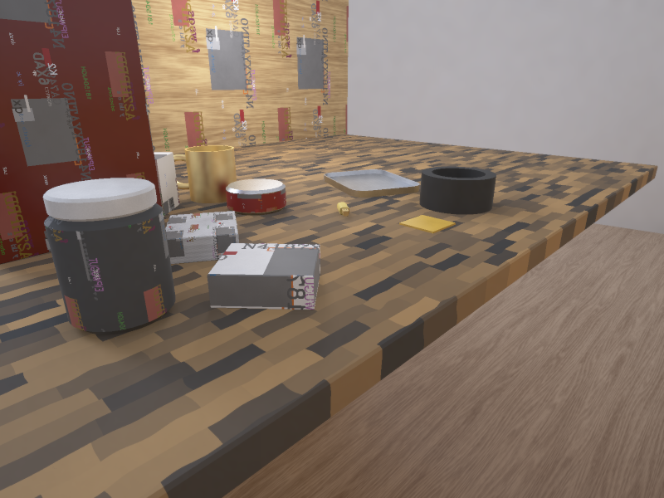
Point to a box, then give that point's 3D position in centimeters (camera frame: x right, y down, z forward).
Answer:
(200,236), at (-13.2, -1.3, 43.1)

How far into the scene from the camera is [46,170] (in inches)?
17.49

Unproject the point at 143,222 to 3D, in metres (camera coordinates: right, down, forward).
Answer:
(-0.130, -0.019, 0.296)

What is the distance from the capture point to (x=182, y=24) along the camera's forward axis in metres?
1.06

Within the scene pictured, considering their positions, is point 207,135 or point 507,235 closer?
point 507,235

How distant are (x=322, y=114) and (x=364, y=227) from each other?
1.02 meters

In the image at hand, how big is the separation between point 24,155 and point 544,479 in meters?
1.25

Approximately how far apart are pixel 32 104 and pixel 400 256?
1.299ft

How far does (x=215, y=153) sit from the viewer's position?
633 mm

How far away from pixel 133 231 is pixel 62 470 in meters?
0.15

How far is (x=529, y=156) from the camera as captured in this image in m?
1.08

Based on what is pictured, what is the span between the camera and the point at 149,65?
1.03 meters

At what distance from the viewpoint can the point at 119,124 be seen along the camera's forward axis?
48.8 cm

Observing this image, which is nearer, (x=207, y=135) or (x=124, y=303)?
(x=124, y=303)

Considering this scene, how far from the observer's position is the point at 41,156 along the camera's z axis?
17.25 inches

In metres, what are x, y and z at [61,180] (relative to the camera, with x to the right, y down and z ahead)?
(-0.287, -0.073, 0.457)

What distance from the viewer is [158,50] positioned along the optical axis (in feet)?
3.39

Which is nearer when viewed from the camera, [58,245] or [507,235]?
[58,245]

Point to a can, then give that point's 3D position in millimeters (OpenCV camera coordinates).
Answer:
(256,197), at (-103, -70, 582)
